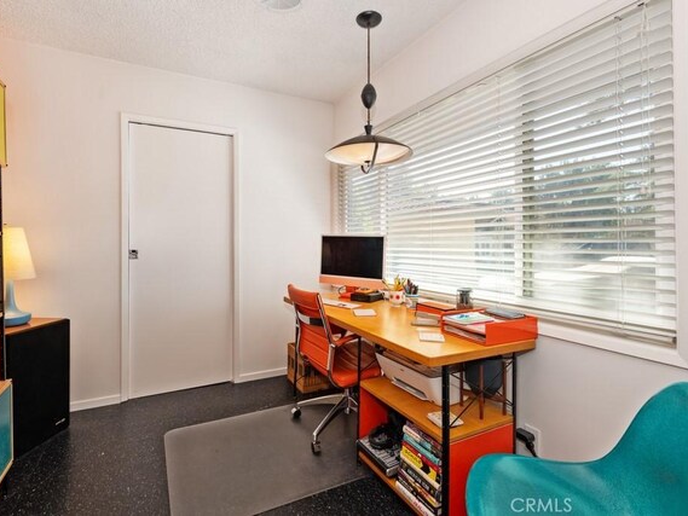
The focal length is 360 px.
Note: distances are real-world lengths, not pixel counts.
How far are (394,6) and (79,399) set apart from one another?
3.38 metres

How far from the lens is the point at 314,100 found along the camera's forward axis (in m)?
3.43

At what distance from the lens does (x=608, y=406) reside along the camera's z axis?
144cm

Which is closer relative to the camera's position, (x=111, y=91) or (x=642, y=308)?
(x=642, y=308)

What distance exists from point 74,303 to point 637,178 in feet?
10.9

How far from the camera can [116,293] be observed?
8.73 ft

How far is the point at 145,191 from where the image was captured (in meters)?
2.77

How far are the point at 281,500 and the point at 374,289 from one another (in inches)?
56.7

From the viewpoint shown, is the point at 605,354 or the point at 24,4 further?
the point at 24,4

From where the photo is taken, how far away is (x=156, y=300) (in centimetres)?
282

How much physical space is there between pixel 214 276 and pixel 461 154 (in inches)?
84.7

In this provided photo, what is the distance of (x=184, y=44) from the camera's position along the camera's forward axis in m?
2.44

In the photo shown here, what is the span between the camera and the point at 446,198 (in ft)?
7.52

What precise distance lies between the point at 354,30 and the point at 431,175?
1066mm

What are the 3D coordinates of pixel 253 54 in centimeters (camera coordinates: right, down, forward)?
(-67, -149, 260)

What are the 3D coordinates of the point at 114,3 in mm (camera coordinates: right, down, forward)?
(-1320, -1464, 2008)

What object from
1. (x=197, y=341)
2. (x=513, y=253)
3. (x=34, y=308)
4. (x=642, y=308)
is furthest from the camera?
(x=197, y=341)

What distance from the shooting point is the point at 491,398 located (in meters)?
1.79

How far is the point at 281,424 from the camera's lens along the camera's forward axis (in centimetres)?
235

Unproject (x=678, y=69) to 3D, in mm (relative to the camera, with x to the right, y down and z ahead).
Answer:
(1124, -634, 1246)

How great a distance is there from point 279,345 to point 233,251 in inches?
37.3

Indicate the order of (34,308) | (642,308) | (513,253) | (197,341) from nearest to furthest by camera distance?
1. (642,308)
2. (513,253)
3. (34,308)
4. (197,341)

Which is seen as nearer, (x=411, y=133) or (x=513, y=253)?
(x=513, y=253)
